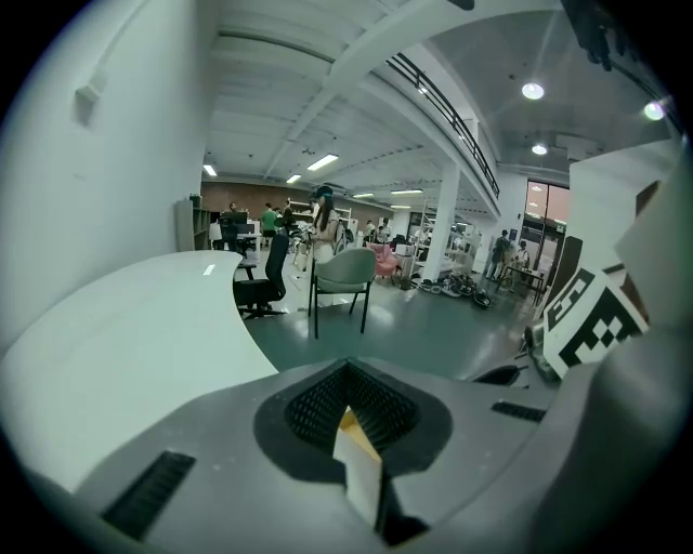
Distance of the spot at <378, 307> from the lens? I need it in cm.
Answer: Approx. 204.3 cm.
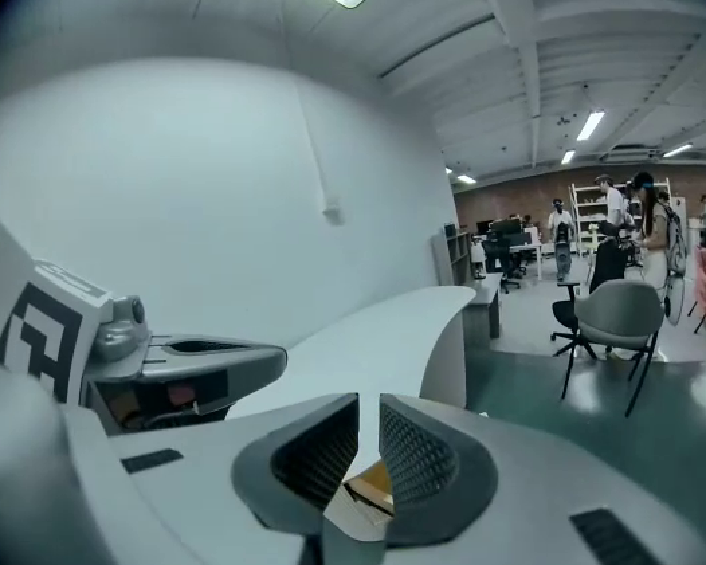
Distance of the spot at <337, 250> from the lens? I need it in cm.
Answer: Approx. 104.1 cm.
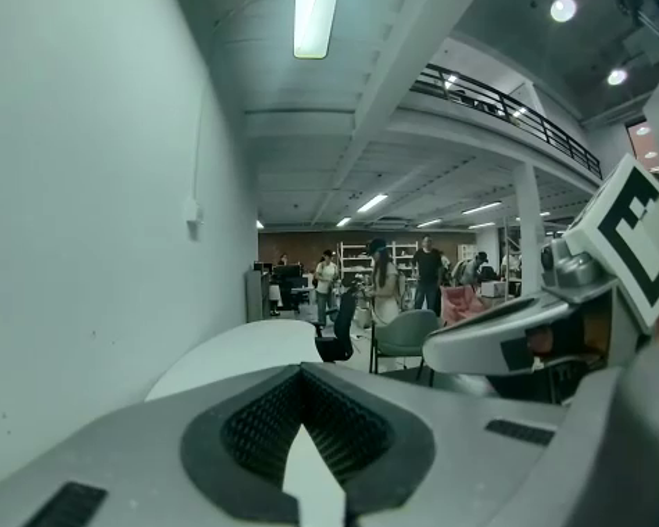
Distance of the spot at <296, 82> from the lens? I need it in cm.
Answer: Approx. 139.6 cm.
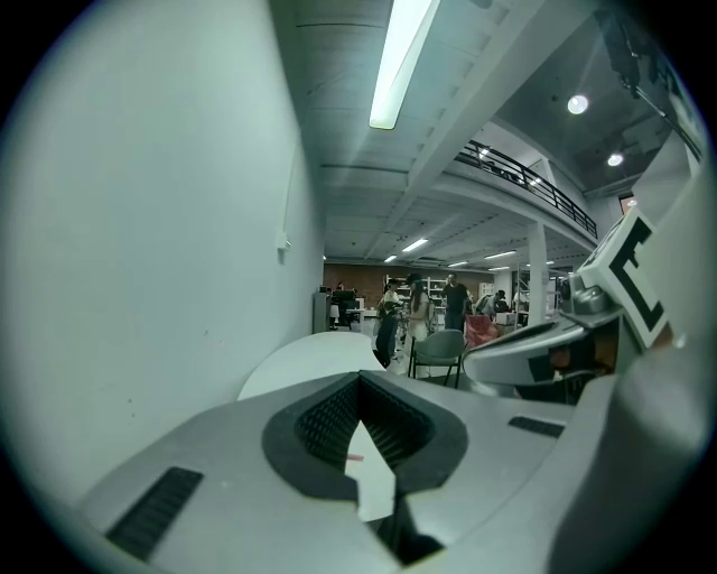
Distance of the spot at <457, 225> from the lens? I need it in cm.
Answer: Approx. 349.3 cm.
